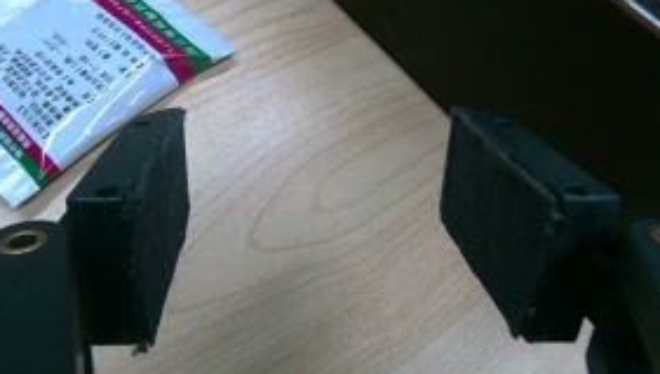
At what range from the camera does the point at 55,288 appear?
6.0 centimetres

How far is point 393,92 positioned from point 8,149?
0.383 feet

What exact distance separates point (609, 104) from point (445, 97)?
5.1 cm

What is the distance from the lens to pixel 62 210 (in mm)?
132

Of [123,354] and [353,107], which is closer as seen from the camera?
[123,354]

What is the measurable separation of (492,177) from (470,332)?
67 mm

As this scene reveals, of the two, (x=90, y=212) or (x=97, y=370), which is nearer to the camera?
(x=90, y=212)

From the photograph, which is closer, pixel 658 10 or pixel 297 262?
pixel 658 10

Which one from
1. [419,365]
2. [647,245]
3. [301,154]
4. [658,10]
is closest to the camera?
[647,245]

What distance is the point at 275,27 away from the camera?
0.568 ft

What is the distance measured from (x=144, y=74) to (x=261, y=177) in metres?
0.05

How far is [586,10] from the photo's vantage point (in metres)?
0.11

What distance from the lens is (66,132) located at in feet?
0.44

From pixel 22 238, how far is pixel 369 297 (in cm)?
8.9

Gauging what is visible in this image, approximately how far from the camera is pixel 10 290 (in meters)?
0.06

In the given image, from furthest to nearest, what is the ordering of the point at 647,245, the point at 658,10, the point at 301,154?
1. the point at 301,154
2. the point at 658,10
3. the point at 647,245

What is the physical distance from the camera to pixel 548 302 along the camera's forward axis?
0.252 feet

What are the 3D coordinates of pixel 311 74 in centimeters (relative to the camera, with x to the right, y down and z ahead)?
(-0.6, -3.7, 16.7)

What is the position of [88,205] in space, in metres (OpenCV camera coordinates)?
(-0.034, 0.003, 0.069)

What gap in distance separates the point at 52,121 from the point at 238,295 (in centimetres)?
7.1

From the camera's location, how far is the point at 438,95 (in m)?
0.17

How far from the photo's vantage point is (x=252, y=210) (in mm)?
142

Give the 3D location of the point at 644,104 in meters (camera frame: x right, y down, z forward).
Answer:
(0.068, -0.018, 0.116)
